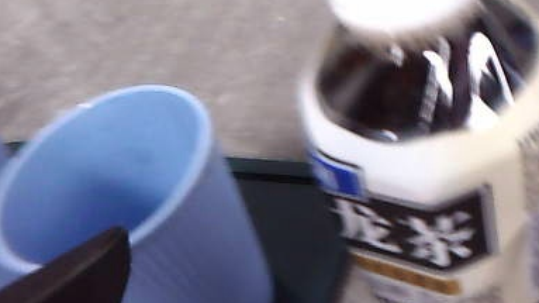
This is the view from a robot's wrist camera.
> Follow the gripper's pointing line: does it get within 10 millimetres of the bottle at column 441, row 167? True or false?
false
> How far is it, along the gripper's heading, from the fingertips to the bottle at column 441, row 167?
0.9 centimetres
